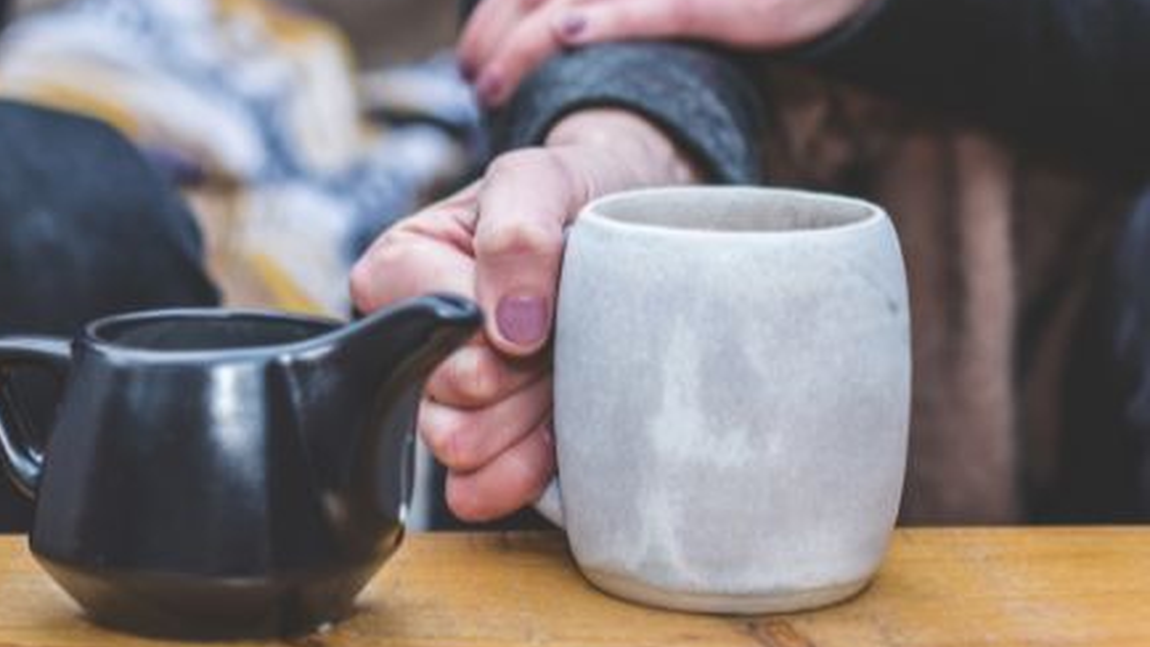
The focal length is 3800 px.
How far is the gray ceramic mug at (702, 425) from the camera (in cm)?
93.8
